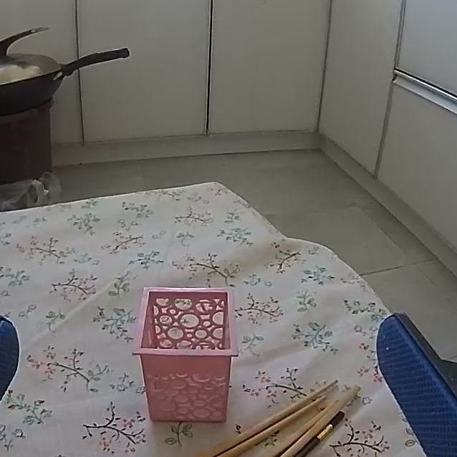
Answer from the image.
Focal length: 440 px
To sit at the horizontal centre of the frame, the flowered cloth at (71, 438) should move right.
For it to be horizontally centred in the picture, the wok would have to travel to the right.
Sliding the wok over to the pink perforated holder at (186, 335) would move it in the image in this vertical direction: down.
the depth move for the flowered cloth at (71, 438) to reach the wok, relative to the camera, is farther
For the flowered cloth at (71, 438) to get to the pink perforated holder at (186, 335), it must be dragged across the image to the right.
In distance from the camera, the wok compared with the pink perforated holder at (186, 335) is farther.
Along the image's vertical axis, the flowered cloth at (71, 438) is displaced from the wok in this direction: down.
